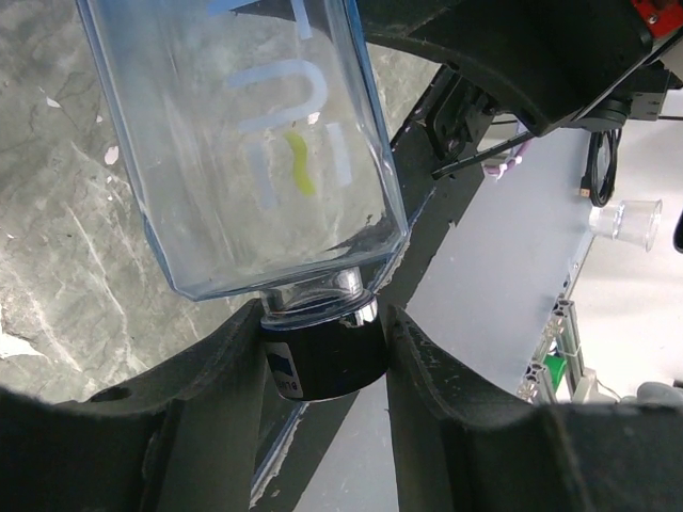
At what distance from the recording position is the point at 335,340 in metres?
0.117

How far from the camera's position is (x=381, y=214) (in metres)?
0.111

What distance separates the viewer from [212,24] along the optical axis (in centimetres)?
9.9

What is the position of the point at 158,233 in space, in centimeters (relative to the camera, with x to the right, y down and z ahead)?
(-4.2, -0.5, 10.7)

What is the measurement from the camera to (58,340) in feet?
0.655

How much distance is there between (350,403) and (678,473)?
0.349 metres

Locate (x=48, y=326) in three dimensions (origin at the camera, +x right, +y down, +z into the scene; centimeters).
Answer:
(-12.4, 3.0, 19.6)

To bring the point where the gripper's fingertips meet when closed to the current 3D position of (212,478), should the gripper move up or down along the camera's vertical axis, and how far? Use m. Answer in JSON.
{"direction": "down", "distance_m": 0.018}

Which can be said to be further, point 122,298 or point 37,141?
point 122,298

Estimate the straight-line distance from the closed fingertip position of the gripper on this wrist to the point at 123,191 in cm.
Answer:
12.0

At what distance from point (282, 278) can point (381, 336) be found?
33 millimetres

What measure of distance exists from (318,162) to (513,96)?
0.261 feet

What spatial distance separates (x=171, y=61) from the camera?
0.099 meters

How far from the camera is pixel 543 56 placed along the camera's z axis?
5.52 inches

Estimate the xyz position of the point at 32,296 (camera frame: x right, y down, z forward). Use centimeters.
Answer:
(-12.6, 1.6, 18.9)

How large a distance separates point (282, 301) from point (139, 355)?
14.3 centimetres

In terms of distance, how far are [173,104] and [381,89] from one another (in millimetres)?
243

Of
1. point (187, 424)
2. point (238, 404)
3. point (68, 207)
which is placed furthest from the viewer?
point (68, 207)

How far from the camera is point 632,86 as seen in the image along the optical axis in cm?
30.3

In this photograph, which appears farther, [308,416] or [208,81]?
[308,416]

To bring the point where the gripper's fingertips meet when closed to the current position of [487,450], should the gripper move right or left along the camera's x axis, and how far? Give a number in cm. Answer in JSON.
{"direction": "right", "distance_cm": 1.8}

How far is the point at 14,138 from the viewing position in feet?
0.569

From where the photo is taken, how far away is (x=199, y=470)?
0.224 ft

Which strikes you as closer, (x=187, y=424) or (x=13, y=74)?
(x=187, y=424)

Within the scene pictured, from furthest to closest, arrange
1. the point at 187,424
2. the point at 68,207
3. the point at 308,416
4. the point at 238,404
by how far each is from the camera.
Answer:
the point at 308,416
the point at 68,207
the point at 238,404
the point at 187,424

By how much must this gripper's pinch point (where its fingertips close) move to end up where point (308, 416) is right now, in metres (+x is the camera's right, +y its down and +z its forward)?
(-0.020, 0.096, 0.179)

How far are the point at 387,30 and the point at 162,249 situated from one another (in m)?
0.098
